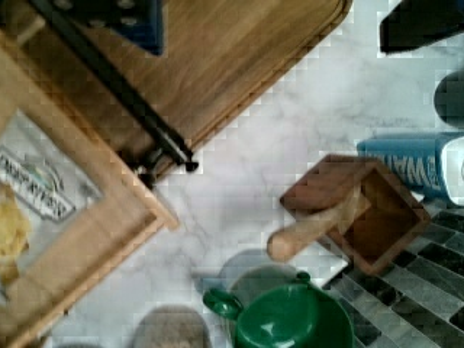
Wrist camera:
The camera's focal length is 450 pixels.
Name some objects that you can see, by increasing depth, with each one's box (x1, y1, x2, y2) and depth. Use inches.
1. wooden pestle: [267, 184, 371, 262]; 10.7 in
2. green pot: [203, 262, 354, 348]; 17.0 in
3. wooden box: [280, 155, 431, 274]; 18.4 in
4. wooden cutting board: [23, 0, 351, 157]; 20.4 in

